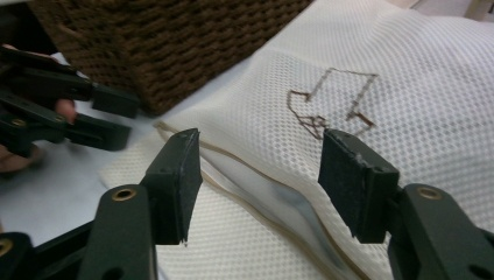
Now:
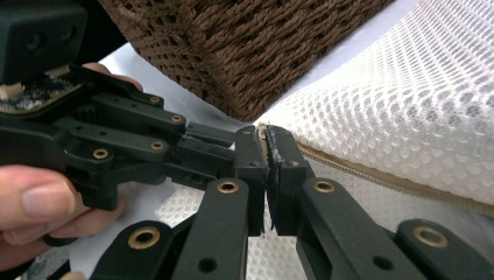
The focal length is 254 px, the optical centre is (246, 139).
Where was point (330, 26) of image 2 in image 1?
[215, 59]
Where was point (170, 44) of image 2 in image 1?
[104, 57]
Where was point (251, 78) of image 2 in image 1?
[160, 85]
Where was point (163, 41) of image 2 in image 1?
[98, 54]
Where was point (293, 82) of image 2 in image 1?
[191, 92]
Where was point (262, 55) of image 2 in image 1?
[168, 71]
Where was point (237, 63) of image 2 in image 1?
[151, 74]
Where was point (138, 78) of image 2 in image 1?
hidden
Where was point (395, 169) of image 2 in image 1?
[226, 128]
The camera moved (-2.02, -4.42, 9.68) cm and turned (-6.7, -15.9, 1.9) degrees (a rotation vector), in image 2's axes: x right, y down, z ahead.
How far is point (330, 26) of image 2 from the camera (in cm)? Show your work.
In image 1: (215, 59)
Lens distortion: small
With the camera's turn undone = (215, 59) rotated by (6.7, 15.9, -1.9) degrees = (283, 24)
Shift in x = 283 - 330 = -47 px
Pixels from centre = 283 - 246 = 37 px
Depth = (focal length × move right - pixels from centre × move ahead) / shift = (254 × (-2.02) - 37 × 9.68) / (-47) = (-513.08 - 358.16) / (-47) = -871.24 / (-47) = 18.5 cm
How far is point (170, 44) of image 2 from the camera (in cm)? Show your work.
In image 1: (104, 57)
Lens distortion: small
With the camera's turn undone = (104, 57) rotated by (6.7, 15.9, -1.9) degrees = (179, 37)
Shift in x = 179 - 170 = 9 px, too small to triangulate
Depth by eye ≈ 18.7 cm
